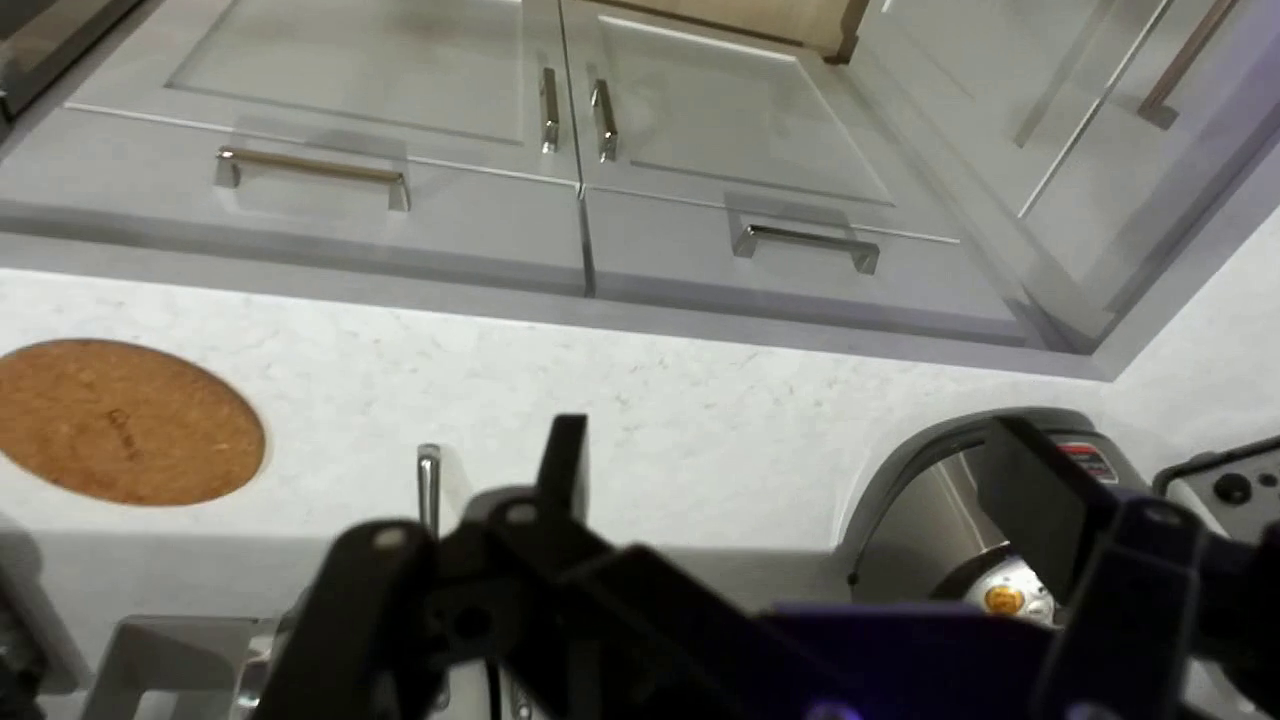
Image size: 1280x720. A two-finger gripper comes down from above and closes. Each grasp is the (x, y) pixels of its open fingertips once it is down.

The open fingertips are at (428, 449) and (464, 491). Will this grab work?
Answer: No

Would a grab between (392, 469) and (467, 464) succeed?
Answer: Yes

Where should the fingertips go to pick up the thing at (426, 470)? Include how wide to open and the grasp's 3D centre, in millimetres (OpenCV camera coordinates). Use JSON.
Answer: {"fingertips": [[407, 475], [453, 475]], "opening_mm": 37, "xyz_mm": [-182, 97, 620]}

